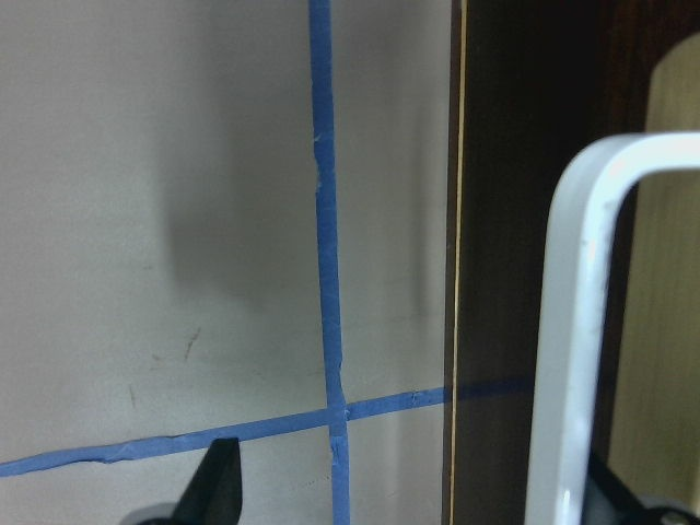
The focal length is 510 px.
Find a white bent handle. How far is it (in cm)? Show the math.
Pixel: (598, 177)
Endpoints: (528, 472), (642, 134)
Apparent span = sqrt((642 - 528)**2 + (472 - 134)**2) = 357 px
Actual span ~ 9.3 cm
Depth = focal length * actual span / apparent span = 510 * 9.3 / 357 = 13.3 cm
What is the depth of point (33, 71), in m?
0.21
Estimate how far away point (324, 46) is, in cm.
23.3
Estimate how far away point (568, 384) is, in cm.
12.6
